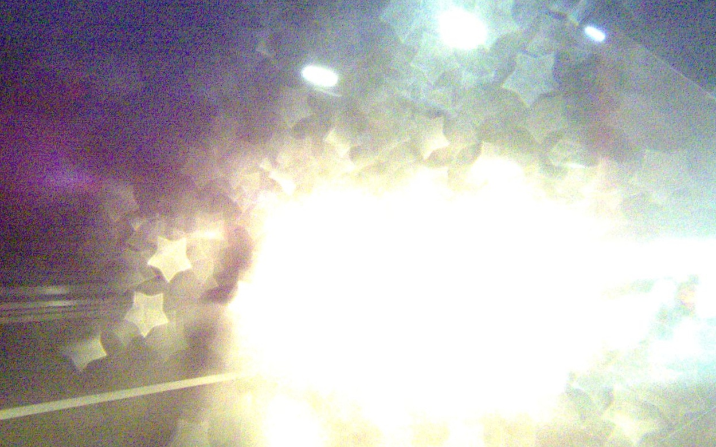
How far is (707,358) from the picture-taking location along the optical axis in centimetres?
840

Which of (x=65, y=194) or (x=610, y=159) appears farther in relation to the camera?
(x=65, y=194)

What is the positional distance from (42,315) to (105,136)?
5692mm

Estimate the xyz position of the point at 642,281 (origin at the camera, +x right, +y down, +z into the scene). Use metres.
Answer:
(3.46, 0.70, 7.58)

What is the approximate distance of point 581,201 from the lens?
663 centimetres

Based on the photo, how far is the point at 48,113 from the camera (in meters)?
12.7

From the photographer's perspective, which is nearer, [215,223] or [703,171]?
[703,171]

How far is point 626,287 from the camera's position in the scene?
301 inches

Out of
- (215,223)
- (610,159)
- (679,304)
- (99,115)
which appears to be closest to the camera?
(610,159)

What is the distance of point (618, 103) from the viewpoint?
7384mm

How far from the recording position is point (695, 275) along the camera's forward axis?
9.34 m

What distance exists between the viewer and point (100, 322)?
28.4 feet

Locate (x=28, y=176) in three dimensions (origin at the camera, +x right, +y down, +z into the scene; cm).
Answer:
(-663, -93, 1068)

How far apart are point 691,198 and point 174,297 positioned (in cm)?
826

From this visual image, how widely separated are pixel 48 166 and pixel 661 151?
36.3 feet

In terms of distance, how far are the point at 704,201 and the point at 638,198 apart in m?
2.85

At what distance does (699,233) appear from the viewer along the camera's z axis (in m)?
9.68

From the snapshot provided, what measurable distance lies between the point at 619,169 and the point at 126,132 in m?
9.91

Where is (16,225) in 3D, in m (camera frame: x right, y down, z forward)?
(-7.13, 0.02, 11.01)

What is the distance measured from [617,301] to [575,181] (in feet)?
6.62

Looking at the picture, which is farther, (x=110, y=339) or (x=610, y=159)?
(x=110, y=339)

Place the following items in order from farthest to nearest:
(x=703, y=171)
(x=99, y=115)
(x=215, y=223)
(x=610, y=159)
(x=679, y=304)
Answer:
(x=215, y=223)
(x=99, y=115)
(x=703, y=171)
(x=679, y=304)
(x=610, y=159)

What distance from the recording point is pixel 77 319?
836cm
